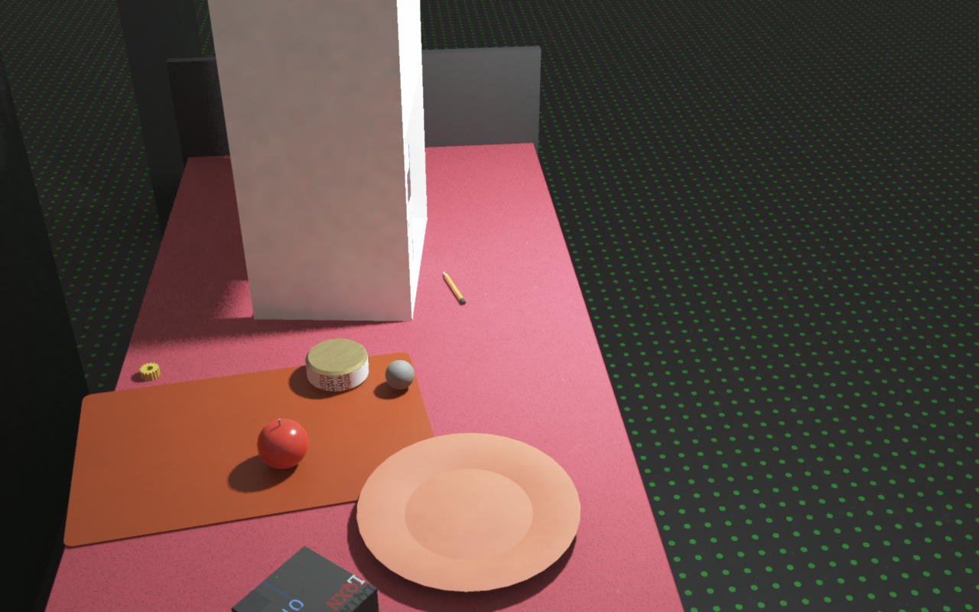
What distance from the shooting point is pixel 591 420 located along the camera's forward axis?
4.583ft

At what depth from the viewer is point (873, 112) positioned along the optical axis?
389.5 centimetres

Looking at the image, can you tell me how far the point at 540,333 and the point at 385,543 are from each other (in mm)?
478

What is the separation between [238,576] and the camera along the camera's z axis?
1.170m

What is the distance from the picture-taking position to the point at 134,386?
145.6cm

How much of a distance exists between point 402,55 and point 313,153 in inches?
12.88

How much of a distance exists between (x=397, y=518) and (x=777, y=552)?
3.612ft

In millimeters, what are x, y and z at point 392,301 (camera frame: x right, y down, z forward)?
(-144, -6, 1573)

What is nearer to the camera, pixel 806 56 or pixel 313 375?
pixel 313 375

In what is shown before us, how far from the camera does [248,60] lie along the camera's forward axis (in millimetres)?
1373

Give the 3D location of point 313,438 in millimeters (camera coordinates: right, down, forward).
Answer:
(-226, 170, 1361)

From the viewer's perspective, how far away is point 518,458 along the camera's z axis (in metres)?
1.312

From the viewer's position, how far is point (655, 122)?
3.816m

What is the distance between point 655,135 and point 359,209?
7.887 feet

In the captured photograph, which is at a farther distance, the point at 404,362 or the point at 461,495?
the point at 404,362

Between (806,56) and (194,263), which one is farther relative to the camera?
(806,56)

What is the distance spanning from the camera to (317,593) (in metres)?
1.078
